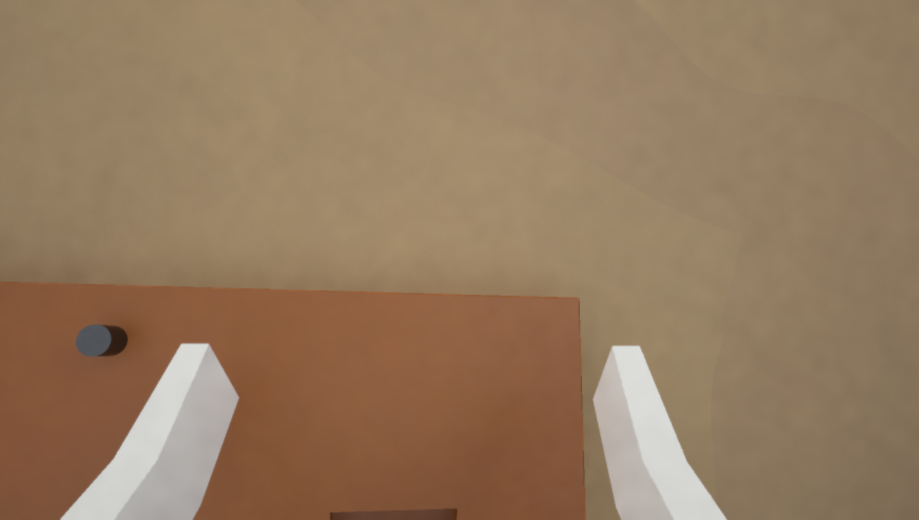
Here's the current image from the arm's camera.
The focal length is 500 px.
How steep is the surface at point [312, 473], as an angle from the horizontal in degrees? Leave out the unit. 0
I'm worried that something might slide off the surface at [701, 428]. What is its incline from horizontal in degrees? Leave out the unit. 0
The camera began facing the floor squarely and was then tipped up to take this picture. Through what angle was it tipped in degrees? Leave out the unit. 13
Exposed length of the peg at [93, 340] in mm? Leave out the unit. 8
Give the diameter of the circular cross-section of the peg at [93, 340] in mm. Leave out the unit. 8
